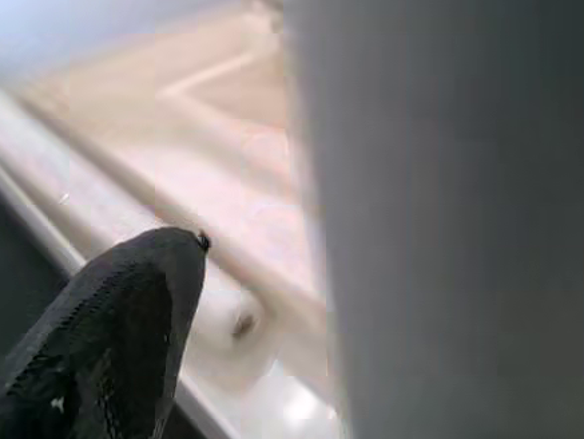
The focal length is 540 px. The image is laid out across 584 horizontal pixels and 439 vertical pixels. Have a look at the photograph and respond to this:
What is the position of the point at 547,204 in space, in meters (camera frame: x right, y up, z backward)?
(0.019, 0.001, -0.039)

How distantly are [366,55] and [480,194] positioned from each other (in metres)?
0.033

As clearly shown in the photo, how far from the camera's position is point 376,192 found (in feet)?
0.164

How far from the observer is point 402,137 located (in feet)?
0.148

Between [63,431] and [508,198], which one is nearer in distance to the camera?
[508,198]

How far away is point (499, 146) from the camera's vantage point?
0.128ft

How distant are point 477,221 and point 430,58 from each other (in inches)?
0.53

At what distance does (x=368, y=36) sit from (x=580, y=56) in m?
0.037

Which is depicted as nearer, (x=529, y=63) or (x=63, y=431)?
(x=529, y=63)

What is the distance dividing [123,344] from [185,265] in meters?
0.020

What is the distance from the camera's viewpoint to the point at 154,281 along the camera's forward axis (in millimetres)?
79

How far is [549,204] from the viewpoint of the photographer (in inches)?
1.54

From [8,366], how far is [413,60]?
0.181 feet

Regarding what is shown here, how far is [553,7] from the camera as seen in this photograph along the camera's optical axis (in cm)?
3.3

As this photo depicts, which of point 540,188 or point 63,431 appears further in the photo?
point 63,431

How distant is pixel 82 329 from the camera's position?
2.63 inches

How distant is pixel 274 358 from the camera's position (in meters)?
0.182

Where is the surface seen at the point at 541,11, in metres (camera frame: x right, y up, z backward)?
(0.016, 0.014, -0.034)

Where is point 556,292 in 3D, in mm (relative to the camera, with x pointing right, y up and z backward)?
(21, -6, -43)

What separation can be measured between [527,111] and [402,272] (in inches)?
0.78

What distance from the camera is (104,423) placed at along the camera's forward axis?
6.7 centimetres
